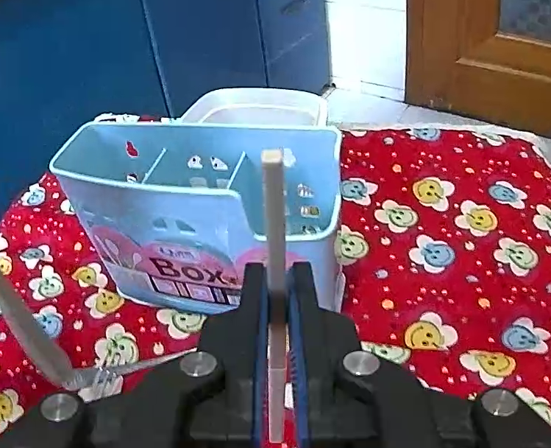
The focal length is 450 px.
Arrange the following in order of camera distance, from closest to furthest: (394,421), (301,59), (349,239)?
(394,421) < (349,239) < (301,59)

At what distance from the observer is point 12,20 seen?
22.77 inches

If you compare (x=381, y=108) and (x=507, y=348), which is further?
(x=381, y=108)

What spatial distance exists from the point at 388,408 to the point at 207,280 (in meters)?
0.243

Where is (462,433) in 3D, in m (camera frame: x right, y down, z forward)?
(0.032, 0.038, 0.068)

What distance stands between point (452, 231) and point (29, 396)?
378 millimetres

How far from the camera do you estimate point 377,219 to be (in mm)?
399

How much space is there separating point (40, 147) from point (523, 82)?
132.1cm

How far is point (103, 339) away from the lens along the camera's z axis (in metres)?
0.326

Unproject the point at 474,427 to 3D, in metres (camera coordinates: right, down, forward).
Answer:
(0.034, 0.037, 0.068)

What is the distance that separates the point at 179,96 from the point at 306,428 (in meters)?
0.998

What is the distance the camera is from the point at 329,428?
74 millimetres

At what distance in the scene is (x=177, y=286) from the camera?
1.059ft

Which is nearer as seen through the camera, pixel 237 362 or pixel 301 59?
pixel 237 362

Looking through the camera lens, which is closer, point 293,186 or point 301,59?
point 293,186

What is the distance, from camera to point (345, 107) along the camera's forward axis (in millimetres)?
1553

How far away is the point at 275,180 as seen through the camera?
0.099 m

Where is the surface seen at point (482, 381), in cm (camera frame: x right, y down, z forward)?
(13.5, 10.7, 26.3)

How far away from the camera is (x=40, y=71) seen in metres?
0.664

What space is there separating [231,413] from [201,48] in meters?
1.028

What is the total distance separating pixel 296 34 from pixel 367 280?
1140 millimetres

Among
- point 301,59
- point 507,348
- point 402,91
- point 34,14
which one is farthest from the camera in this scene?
point 402,91

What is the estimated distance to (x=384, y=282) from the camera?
1.159 feet
